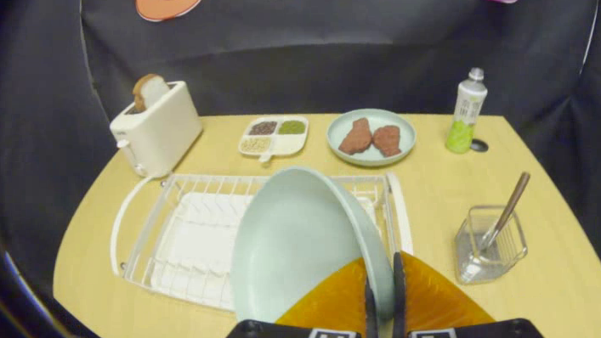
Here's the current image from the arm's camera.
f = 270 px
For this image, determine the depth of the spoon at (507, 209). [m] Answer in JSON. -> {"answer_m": 0.279}
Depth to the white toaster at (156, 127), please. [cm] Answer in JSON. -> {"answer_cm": 51.6}
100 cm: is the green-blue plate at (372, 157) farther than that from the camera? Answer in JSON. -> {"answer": false}
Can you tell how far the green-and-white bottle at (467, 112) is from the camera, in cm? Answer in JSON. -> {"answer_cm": 46.4}
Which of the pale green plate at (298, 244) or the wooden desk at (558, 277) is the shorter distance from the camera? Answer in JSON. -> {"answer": "pale green plate"}
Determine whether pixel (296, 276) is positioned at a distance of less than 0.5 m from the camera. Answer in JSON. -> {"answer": true}
